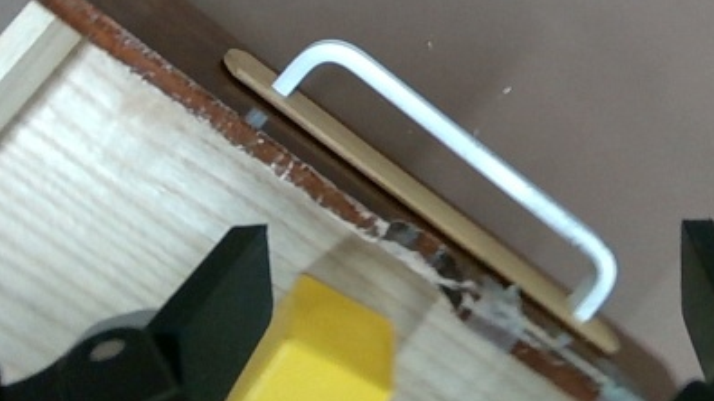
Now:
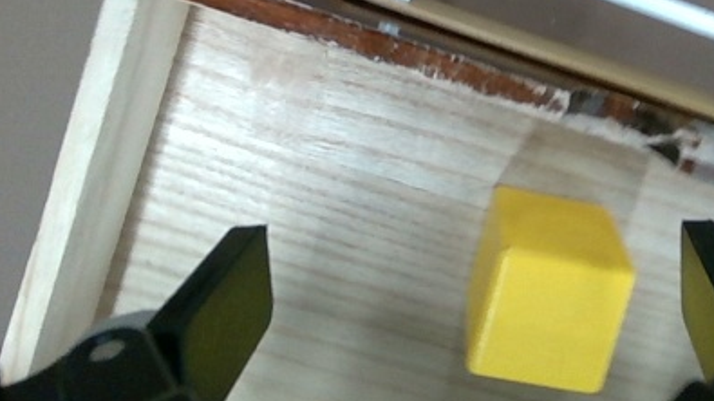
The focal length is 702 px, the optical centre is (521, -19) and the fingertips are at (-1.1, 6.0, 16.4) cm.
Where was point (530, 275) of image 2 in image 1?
[301, 368]
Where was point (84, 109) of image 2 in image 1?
out of view
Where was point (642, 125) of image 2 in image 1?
[441, 266]
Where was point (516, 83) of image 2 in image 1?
[347, 203]
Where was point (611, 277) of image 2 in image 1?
[372, 390]
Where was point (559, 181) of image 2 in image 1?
[359, 285]
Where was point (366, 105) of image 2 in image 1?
[213, 166]
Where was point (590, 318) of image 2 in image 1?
out of view
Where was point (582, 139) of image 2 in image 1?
[390, 258]
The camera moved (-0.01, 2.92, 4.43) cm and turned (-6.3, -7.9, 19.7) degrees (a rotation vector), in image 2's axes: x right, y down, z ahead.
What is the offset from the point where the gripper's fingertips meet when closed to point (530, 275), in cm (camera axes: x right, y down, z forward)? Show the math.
Match in image 1: (301, 368)
Lens distortion: small, but the point shifts too little to triangulate reliably
Depth by eye ≈ 23.6 cm
Right of the camera = (x - centre x) · depth / focal length = (530 - 521) · 23.6 / 702 = 0.3 cm
Down from the camera = (y - centre y) · depth / focal length = (275 - (-19)) · 23.6 / 702 = 9.9 cm
From the fingertips = (right, down, depth) - fingertips = (0.3, 9.9, 23.6) - (-1.1, 6.0, 16.4) = (1.4, 3.9, 7.2) cm
Is that point where the fingertips would close? no
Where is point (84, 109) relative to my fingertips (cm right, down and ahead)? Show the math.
Match in image 1: out of view, so can't triangulate
Depth by eye ≈ 21.2 cm
Right of the camera ≈ -13.4 cm
Down from the camera ≈ 3.9 cm
From the fingertips = (right, down, depth) - fingertips = (-13.4, 3.9, 21.2) - (-1.1, 6.0, 16.4) = (-12.3, -2.1, 4.8) cm
Is that point where the fingertips would close? no
